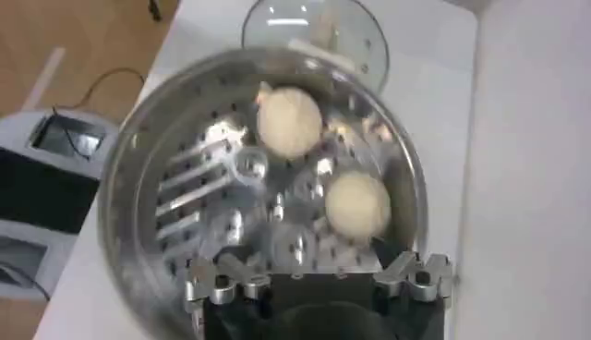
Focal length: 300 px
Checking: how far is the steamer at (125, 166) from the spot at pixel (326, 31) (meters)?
around 0.379 m

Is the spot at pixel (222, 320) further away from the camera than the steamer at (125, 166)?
no

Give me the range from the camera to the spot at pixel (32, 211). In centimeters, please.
around 76.5 cm

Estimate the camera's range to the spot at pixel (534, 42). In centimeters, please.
around 47.5 cm

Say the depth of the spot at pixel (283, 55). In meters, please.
around 0.309 m

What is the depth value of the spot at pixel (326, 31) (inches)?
around 19.5 in

